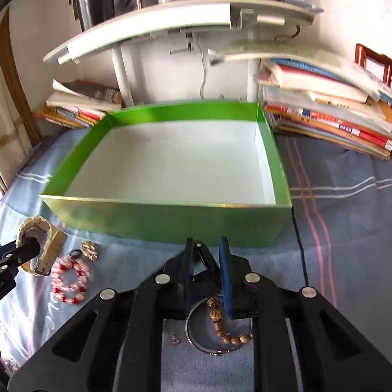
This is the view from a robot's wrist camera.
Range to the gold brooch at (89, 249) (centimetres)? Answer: 19.0 cm
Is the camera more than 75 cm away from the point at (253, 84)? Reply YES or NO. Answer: NO
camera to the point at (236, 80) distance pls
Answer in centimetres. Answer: 43.9 cm
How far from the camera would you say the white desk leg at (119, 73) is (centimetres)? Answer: 38.6 cm
